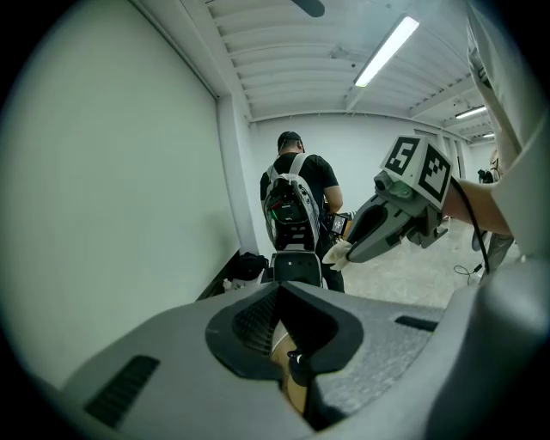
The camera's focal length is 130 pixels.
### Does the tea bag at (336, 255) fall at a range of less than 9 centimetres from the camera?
No.

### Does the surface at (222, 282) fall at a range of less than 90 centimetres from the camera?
No.

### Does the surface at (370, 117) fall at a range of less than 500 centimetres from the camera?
Yes.

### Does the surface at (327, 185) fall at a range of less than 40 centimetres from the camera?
No.

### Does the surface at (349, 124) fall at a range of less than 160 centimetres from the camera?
No.

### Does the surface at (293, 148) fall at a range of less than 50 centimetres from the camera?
No.

